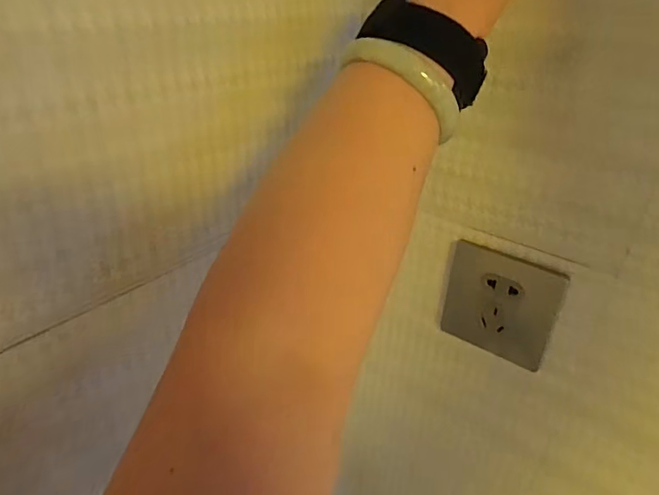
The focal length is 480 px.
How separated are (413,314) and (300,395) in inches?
10.74

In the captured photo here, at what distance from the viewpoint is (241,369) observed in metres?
0.184

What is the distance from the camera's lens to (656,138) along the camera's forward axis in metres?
0.282

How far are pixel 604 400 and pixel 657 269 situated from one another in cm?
11.2

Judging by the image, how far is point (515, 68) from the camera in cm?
31.4

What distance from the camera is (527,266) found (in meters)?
0.359

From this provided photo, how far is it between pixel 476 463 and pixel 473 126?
0.324 meters

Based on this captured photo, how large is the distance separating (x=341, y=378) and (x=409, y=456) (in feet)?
1.257

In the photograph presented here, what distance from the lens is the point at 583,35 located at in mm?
285

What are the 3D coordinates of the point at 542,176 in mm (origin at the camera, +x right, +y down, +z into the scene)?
(144, -48, 328)

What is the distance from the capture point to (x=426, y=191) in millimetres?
390

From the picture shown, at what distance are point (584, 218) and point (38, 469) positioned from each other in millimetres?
367

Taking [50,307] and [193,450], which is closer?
[193,450]

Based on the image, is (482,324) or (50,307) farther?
(482,324)

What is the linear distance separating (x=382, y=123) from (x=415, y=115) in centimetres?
1.7

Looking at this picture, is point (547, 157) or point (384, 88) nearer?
point (384, 88)

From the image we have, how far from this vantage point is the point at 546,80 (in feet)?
1.000

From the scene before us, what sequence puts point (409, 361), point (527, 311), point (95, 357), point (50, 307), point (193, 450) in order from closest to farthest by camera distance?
point (193, 450) → point (50, 307) → point (95, 357) → point (527, 311) → point (409, 361)

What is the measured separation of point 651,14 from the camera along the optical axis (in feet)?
0.867

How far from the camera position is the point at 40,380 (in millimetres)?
260

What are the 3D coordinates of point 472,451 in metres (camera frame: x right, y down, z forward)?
(0.138, 0.196, 0.467)

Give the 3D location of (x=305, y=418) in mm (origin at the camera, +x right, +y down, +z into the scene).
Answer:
(-9, 66, 188)

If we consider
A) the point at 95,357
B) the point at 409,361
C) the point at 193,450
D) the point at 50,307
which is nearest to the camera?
the point at 193,450
